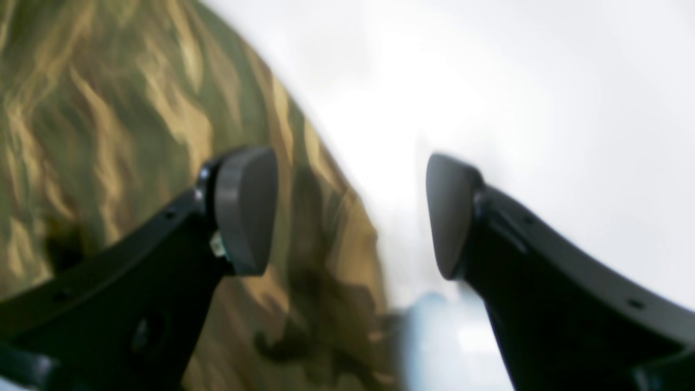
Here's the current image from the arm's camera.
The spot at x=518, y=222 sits 0.07 m from the camera.
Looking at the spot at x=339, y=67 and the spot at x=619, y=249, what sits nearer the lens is the spot at x=619, y=249.
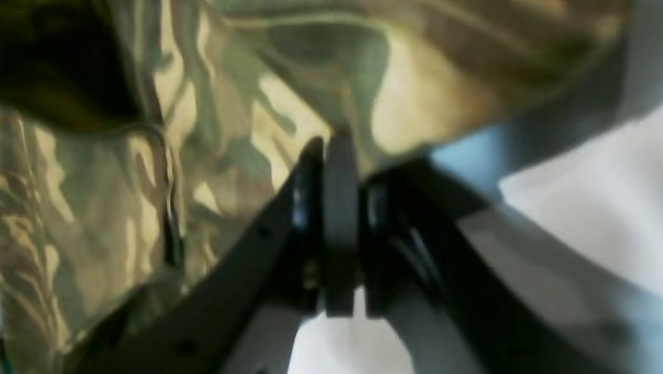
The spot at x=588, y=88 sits 0.07 m from the camera.
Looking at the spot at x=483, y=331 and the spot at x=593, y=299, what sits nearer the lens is the spot at x=483, y=331.
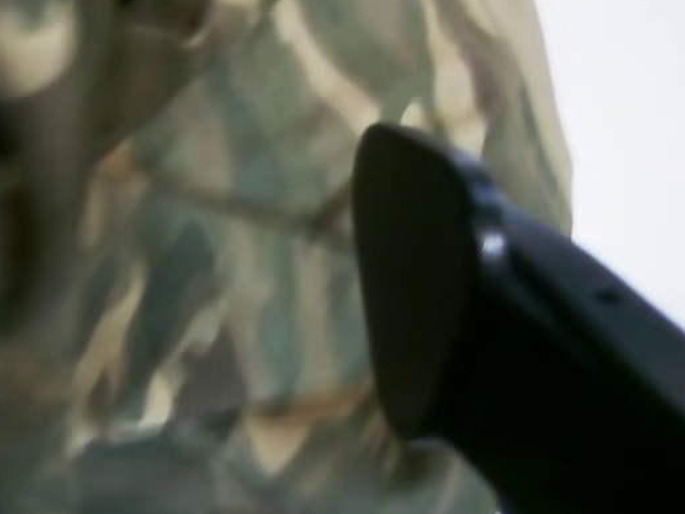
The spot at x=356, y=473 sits 0.18 m from the camera.
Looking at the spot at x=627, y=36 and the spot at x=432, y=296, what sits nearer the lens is the spot at x=432, y=296.
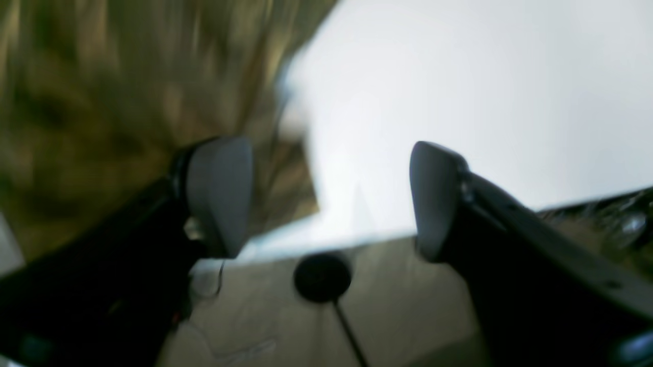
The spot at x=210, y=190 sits 0.07 m from the camera.
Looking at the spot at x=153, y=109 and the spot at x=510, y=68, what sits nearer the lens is the spot at x=153, y=109.
